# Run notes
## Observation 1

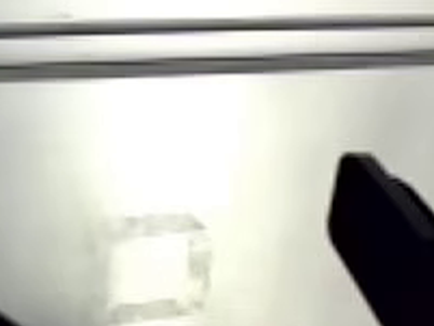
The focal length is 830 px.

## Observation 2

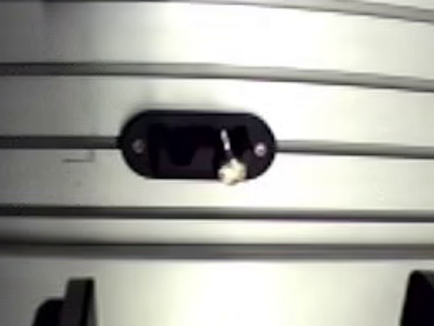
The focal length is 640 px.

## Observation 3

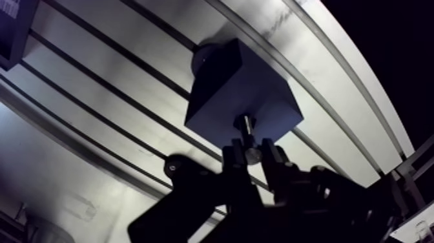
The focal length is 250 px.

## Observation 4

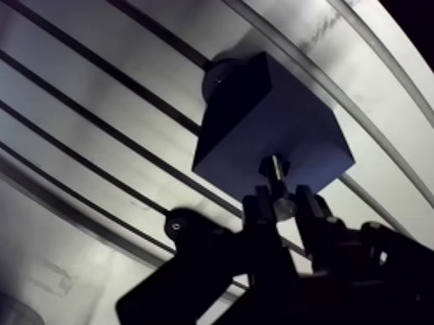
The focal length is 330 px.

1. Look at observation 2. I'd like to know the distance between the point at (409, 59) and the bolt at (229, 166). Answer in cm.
15.9 centimeters
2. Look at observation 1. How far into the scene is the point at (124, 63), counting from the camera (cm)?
54.4 centimeters
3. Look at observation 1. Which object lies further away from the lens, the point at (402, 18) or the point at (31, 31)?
the point at (402, 18)
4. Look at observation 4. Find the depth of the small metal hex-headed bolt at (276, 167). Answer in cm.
19.3 centimeters
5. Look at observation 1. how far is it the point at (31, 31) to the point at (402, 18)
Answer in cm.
27.3 centimeters
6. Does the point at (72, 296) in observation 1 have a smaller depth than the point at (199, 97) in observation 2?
no
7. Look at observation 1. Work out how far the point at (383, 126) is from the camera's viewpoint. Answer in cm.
62.7 centimeters
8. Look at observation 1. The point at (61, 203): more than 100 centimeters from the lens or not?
no
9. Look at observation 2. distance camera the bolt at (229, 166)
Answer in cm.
38.8 centimeters
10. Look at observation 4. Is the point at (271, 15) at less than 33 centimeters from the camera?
yes
